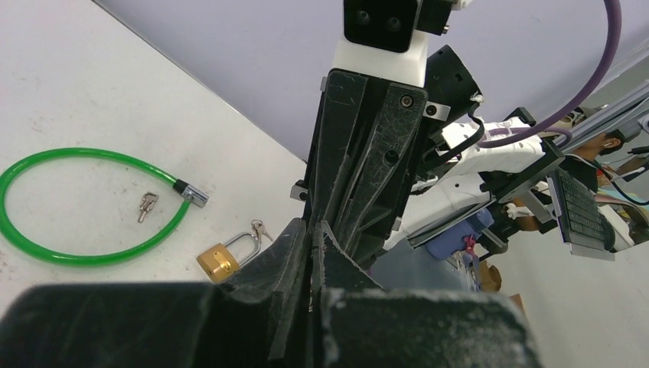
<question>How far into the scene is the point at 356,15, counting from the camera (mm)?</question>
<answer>187</answer>
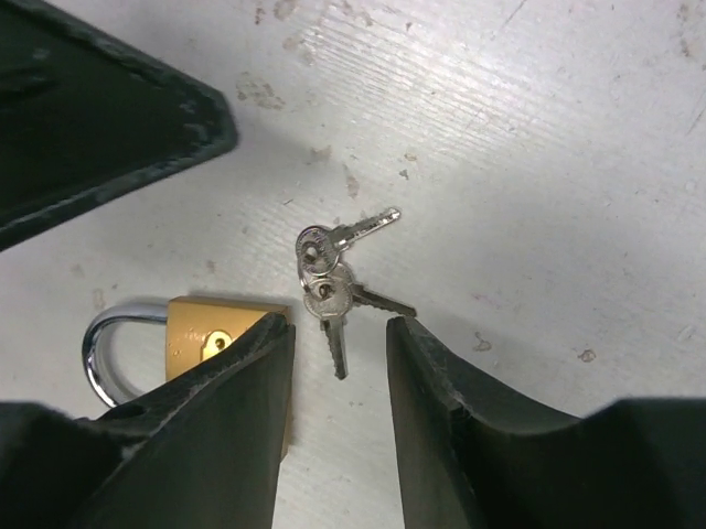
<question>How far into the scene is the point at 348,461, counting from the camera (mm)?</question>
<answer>208</answer>
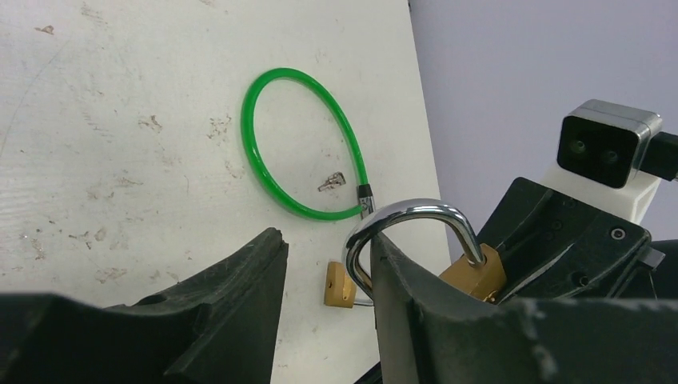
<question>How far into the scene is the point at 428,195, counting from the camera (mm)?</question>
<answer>711</answer>
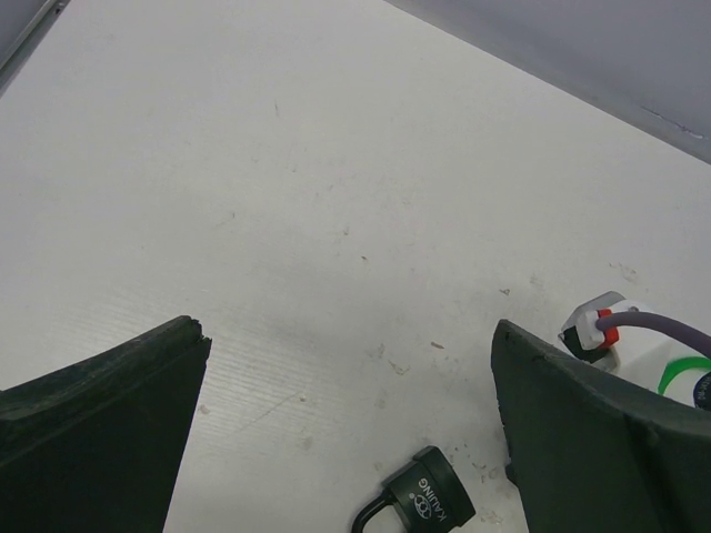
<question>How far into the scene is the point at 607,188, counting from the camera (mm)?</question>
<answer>536</answer>
